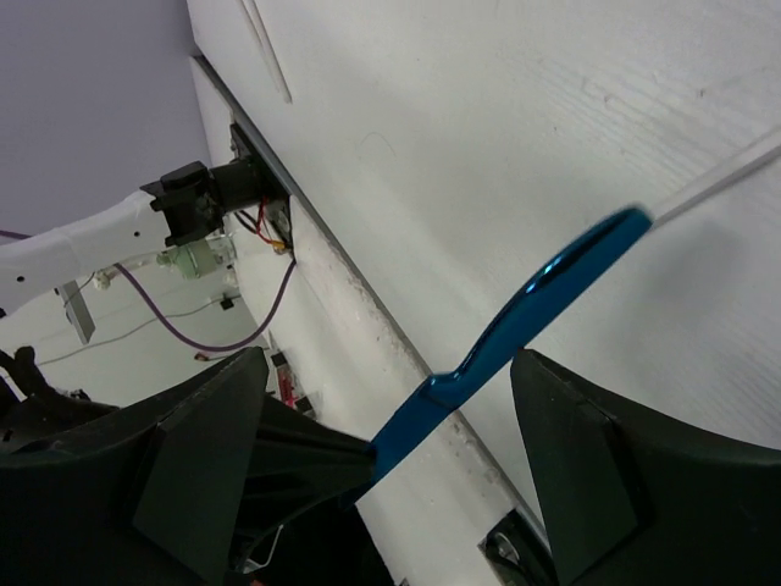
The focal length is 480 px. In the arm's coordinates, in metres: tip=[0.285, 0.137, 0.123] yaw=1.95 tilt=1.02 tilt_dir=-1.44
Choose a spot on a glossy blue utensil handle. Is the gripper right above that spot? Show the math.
Glossy blue utensil handle: at (537, 299)
Going straight down, the gripper lands at: (509, 302)
Error right in the picture ≈ 0.008 m
Error up in the picture ≈ 0.004 m
Picture right, in the arm's axes = (cos(yaw), sin(yaw)) = (cos(1.95), sin(1.95)) = (-0.370, 0.929)
Picture up, in the arm's axes = (-sin(yaw), cos(yaw)) = (-0.929, -0.370)
Move = error right × picture right + error up × picture up = 0.008 × (-0.370, 0.929) + 0.004 × (-0.929, -0.370) = (-0.007, 0.006) m
Goal = tip + move = (0.285, 0.137) + (-0.007, 0.006) = (0.278, 0.143) m
Distance to move = √((-0.007)² + 0.006²) = 0.009 m
Lined up (within 0.02 m)? 0.009 < 0.02, so yes
